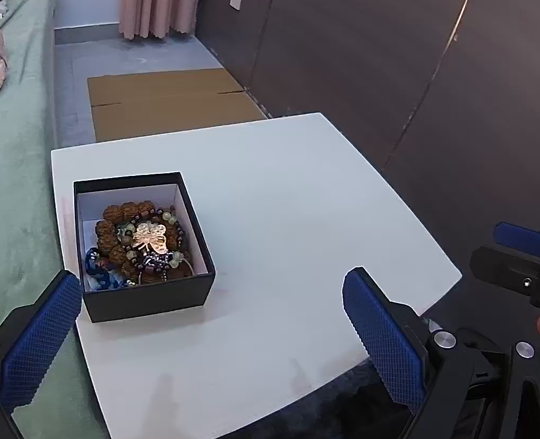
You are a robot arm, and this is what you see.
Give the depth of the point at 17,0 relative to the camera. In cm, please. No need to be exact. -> 64 centimeters.
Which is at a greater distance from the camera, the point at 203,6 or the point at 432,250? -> The point at 203,6.
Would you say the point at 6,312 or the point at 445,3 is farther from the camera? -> The point at 445,3.
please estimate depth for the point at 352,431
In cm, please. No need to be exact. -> 62 centimeters.
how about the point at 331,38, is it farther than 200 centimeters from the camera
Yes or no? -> No.
